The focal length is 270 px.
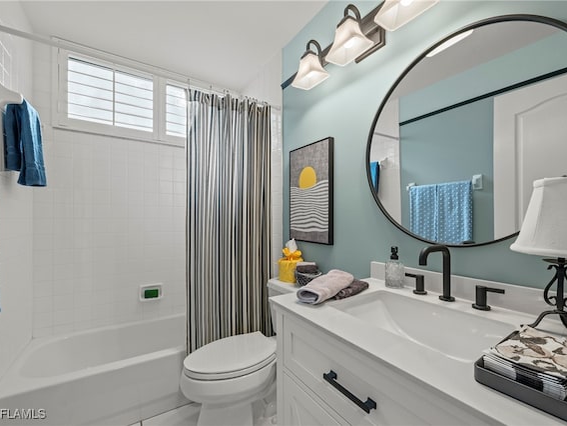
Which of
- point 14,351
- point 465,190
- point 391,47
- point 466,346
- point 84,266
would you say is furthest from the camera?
point 84,266

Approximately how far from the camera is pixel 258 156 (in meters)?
1.82

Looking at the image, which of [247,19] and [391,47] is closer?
[391,47]

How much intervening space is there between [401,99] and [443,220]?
1.87 feet

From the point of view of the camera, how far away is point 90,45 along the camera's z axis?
2089 mm

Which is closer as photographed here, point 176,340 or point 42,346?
point 42,346

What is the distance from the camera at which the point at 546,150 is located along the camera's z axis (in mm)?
772

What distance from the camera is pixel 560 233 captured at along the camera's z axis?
58 centimetres

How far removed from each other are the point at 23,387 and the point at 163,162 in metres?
1.63

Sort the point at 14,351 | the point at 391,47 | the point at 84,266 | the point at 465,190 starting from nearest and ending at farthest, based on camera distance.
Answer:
the point at 465,190 < the point at 391,47 < the point at 14,351 < the point at 84,266

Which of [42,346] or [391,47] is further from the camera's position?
[42,346]

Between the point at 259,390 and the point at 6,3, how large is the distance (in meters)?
2.43

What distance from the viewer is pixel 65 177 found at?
2030 millimetres

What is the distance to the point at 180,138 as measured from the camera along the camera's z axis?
2.45 metres

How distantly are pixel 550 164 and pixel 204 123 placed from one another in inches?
63.9

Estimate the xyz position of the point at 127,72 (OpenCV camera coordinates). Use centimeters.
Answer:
(-128, -116, 228)

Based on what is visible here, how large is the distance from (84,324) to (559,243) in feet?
8.83

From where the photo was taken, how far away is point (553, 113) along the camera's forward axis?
758 millimetres

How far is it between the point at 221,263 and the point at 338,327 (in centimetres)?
106

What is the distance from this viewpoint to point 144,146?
2290mm

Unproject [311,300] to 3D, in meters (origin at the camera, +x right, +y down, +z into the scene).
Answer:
(0.10, 0.31, 0.96)

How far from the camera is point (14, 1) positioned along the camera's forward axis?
161 cm

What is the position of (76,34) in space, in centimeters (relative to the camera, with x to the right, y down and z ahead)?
(-145, -125, 197)
